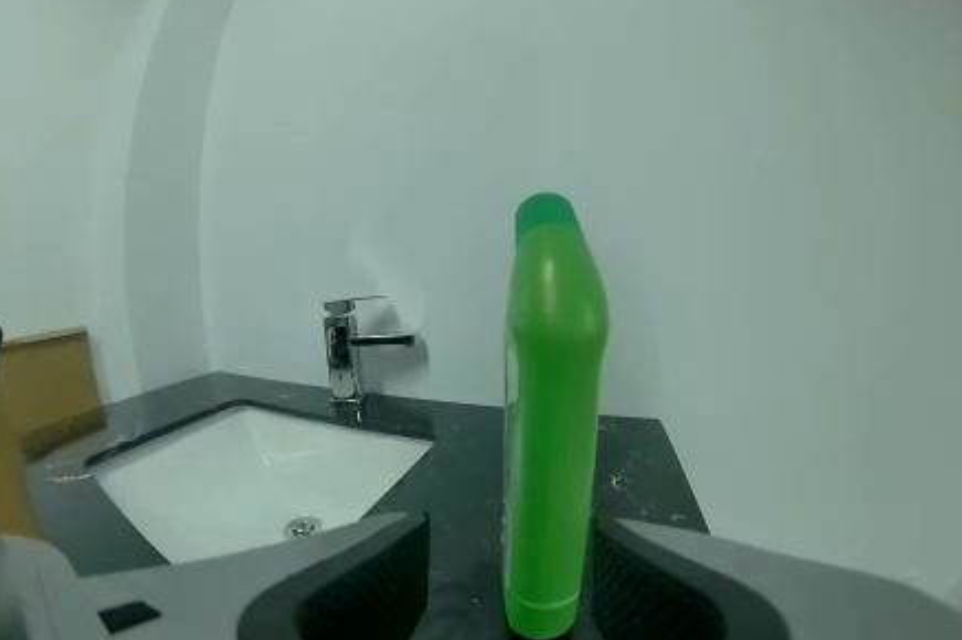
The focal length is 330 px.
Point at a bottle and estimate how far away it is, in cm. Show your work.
Pixel: (550, 416)
Opposite edges: (504, 417), (599, 419)
Span in pixels = √((599 − 504)² + (419 − 417)²) = 95 px
True span ≈ 3.6 cm
Distance from the camera = focal length × true span ÷ span in pixels = 330 × 3.6 ÷ 95 = 12.5 cm
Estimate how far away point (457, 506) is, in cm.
27.4
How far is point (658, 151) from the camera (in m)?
0.393
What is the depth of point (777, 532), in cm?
45.9
